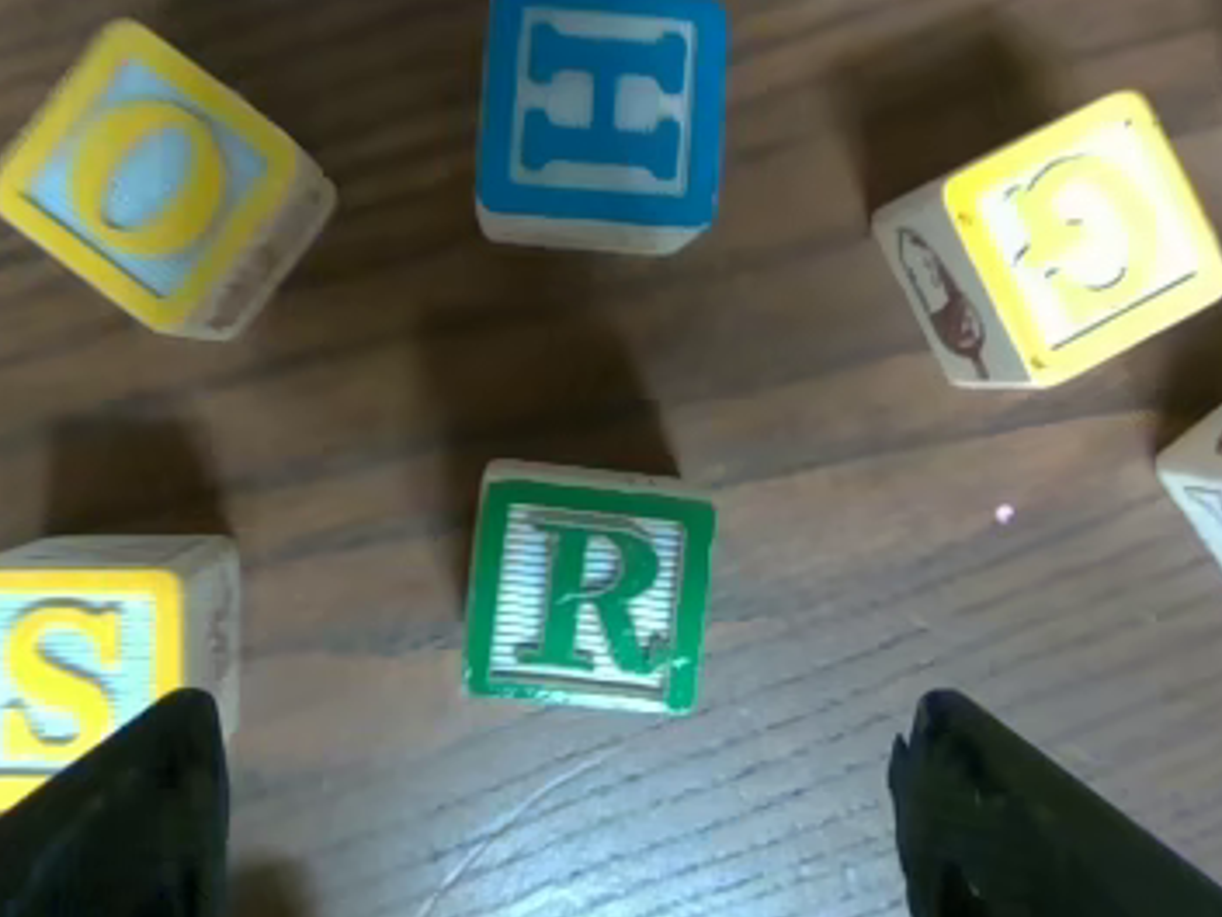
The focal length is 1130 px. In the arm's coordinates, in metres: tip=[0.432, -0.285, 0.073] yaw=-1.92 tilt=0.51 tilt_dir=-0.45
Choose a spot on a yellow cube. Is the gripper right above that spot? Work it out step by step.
Yellow cube: at (85, 623)
Where the gripper would land: (524, 648)
Error right in the image ≈ -0.054 m
Error up in the image ≈ 0.003 m
Image right, in the arm's axes = (cos(yaw), sin(yaw)) = (cos(-1.92), sin(-1.92)) = (-0.342, -0.940)
Image up, in the arm's axes = (-sin(yaw), cos(yaw)) = (0.940, -0.342)
Move = error right × image right + error up × image up = -0.054 × (-0.342, -0.940) + 0.003 × (0.940, -0.342) = (0.021, 0.050) m
Goal = tip + move = (0.432, -0.285) + (0.021, 0.050) = (0.453, -0.235) m
Distance to move = √(0.021² + 0.050²) = 0.054 m
Lined up (within 0.02 m)? 0.054 ≥ 0.02, so no
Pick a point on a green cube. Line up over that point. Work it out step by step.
Green cube: at (595, 536)
Where the gripper would land: (524, 648)
Error right in the image ≈ 0.009 m
Error up in the image ≈ 0.014 m
Image right, in the arm's axes = (cos(yaw), sin(yaw)) = (cos(-1.92), sin(-1.92)) = (-0.342, -0.940)
Image up, in the arm's axes = (-sin(yaw), cos(yaw)) = (0.940, -0.342)
Move = error right × image right + error up × image up = 0.009 × (-0.342, -0.940) + 0.014 × (0.940, -0.342) = (0.010, -0.013) m
Goal = tip + move = (0.432, -0.285) + (0.010, -0.013) = (0.442, -0.298) m
Distance to move = √(0.010² + (-0.013)²) = 0.016 m
Lined up before the move (within 0.02 m)? 0.016 < 0.02, so yes
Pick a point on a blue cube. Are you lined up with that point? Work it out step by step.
Blue cube: at (609, 57)
Where the gripper would land: (524, 648)
Error right in the image ≈ 0.010 m
Error up in the image ≈ 0.074 m
Image right, in the arm's axes = (cos(yaw), sin(yaw)) = (cos(-1.92), sin(-1.92)) = (-0.342, -0.940)
Image up, in the arm's axes = (-sin(yaw), cos(yaw)) = (0.940, -0.342)
Move = error right × image right + error up × image up = 0.010 × (-0.342, -0.940) + 0.074 × (0.940, -0.342) = (0.066, -0.035) m
Goal = tip + move = (0.432, -0.285) + (0.066, -0.035) = (0.498, -0.320) m
Distance to move = √(0.066² + (-0.035)²) = 0.075 m
Lined up (within 0.02 m)? 0.075 ≥ 0.02, so no
